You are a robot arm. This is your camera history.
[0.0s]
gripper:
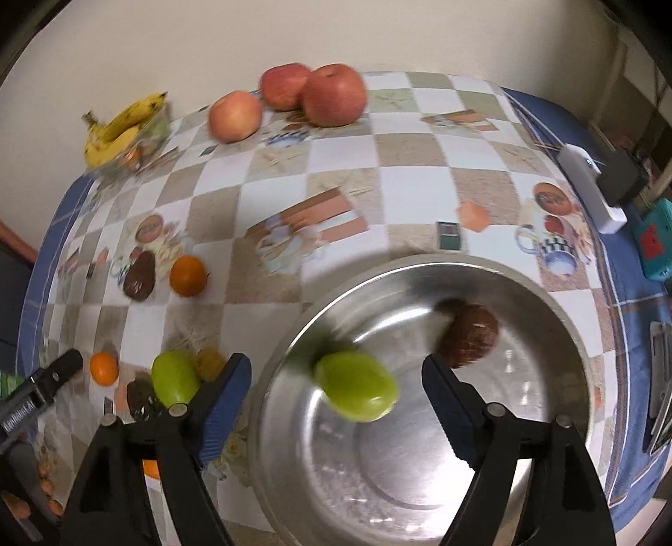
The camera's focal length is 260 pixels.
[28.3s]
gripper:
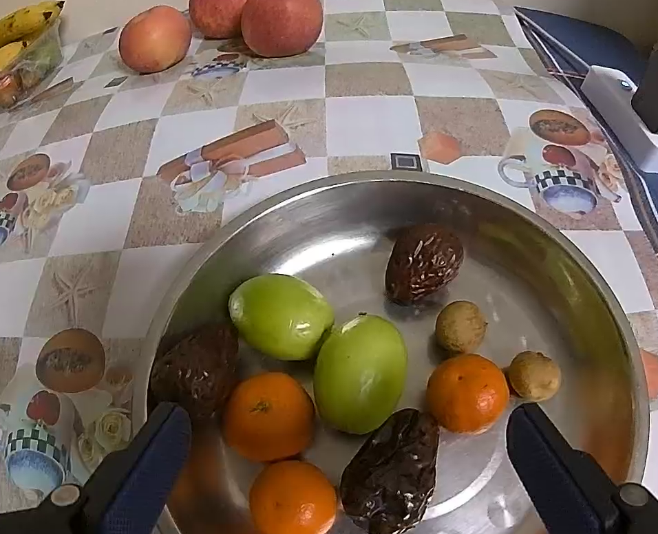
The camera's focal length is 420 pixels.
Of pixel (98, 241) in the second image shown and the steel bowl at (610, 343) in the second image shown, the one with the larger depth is pixel (98, 241) in the second image shown.
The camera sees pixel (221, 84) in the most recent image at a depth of 33.0 cm.
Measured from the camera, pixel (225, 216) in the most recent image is 25.7 cm away.
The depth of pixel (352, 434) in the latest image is 18.4 cm.
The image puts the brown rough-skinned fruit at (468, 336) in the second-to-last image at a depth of 13.9 cm.
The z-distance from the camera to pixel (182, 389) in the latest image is 15.8 cm.
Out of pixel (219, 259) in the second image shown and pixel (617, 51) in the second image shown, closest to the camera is pixel (219, 259) in the second image shown.
